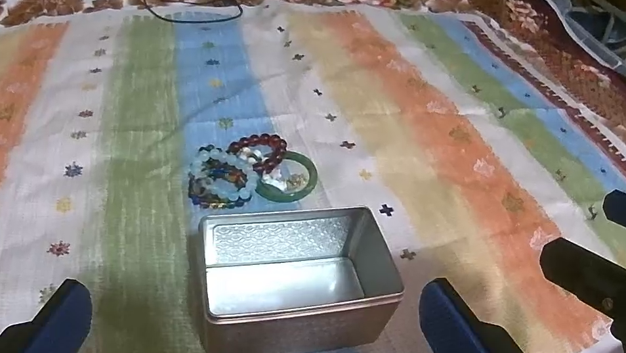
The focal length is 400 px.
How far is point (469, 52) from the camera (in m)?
0.77
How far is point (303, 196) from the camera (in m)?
0.42
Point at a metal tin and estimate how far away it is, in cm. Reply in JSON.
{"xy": [294, 282], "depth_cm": 33.9}
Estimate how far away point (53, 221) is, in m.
0.37
